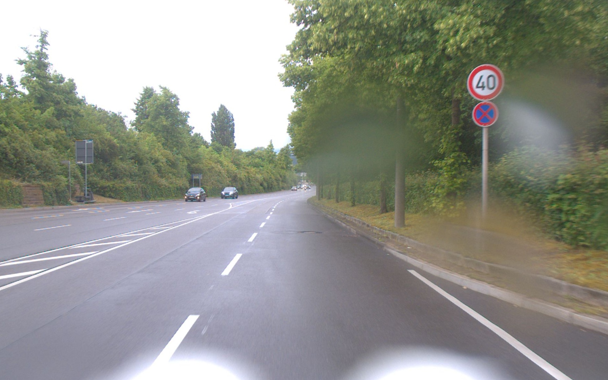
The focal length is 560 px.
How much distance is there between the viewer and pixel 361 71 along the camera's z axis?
14.5 meters

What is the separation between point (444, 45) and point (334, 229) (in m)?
10.5

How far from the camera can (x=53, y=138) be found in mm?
38658

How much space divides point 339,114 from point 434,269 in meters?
13.2

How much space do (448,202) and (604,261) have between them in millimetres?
6020

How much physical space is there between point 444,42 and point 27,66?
3909 cm

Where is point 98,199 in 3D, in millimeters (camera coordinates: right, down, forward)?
(-15890, 704, 43115)

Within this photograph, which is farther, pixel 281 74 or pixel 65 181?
pixel 65 181

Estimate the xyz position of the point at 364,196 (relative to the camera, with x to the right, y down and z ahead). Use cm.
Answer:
(345, 33, 3185)

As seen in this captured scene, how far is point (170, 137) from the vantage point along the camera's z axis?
236 feet

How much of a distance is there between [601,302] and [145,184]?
164ft

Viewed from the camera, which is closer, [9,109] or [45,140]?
[9,109]

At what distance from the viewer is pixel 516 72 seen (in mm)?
11548

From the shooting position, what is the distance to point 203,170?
77.5 meters

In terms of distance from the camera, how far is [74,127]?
45.4 meters

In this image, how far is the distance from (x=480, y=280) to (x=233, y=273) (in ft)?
13.4

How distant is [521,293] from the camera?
24.0 ft

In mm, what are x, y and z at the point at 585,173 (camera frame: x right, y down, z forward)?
(4283, -245, 8540)

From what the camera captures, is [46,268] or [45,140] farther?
[45,140]

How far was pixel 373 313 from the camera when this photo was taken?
6834mm

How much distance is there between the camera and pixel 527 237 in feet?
34.1

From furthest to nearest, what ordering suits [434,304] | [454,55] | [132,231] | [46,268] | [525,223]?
[132,231] → [454,55] → [525,223] → [46,268] → [434,304]

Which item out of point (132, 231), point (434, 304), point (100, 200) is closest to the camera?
point (434, 304)
